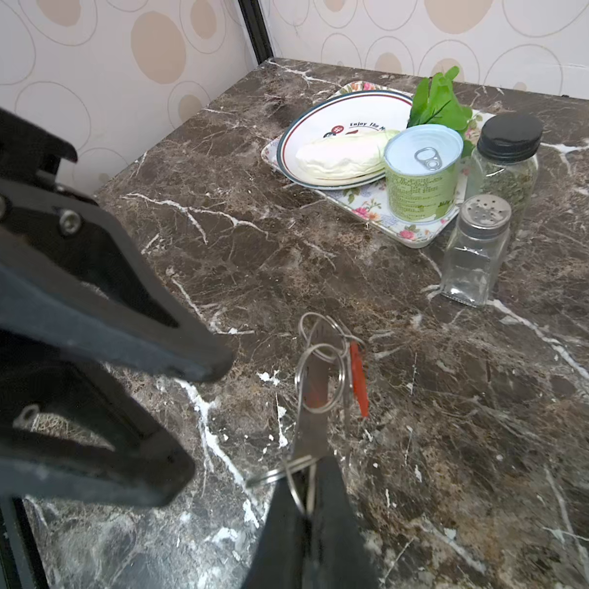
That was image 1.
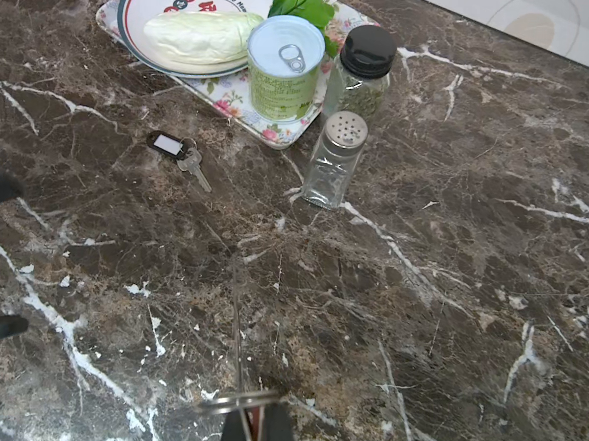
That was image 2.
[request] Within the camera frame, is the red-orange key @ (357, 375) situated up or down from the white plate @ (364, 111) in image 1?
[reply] down
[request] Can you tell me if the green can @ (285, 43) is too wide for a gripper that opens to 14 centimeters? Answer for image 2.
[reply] No
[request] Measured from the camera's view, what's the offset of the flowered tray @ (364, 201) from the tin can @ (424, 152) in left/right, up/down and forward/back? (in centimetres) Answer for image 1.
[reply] 4.7 left, then 2.8 down, then 7.0 forward
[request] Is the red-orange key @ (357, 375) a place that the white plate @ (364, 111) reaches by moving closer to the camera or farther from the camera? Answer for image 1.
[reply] closer
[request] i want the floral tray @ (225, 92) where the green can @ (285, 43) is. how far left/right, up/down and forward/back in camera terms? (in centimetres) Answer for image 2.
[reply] 6.3 right, then 2.2 up, then 5.7 back
